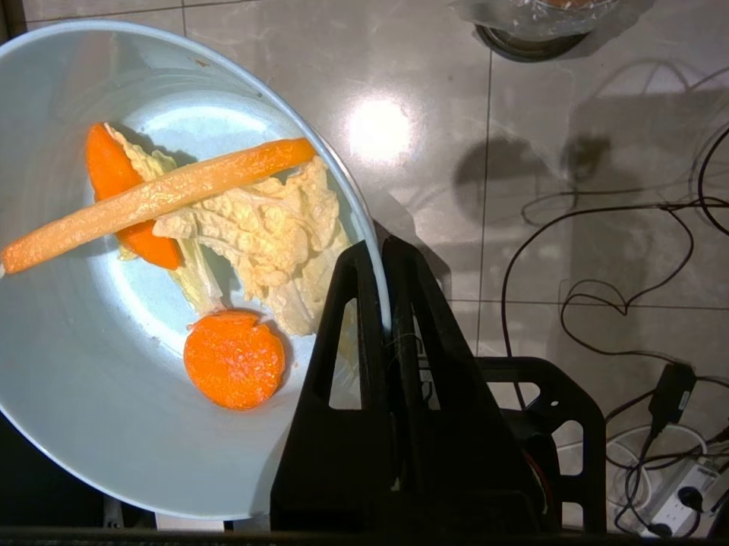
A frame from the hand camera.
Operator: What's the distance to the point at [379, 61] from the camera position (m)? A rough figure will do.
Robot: It's about 0.95 m away.
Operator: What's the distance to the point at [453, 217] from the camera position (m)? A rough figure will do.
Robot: It's about 1.00 m away.
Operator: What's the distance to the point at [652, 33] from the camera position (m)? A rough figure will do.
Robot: It's about 0.88 m away.
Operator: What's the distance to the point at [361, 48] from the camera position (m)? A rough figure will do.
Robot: It's about 0.95 m away.
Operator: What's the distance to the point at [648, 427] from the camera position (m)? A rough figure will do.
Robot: It's about 1.05 m away.
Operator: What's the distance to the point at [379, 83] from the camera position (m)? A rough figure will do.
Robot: It's about 0.96 m away.
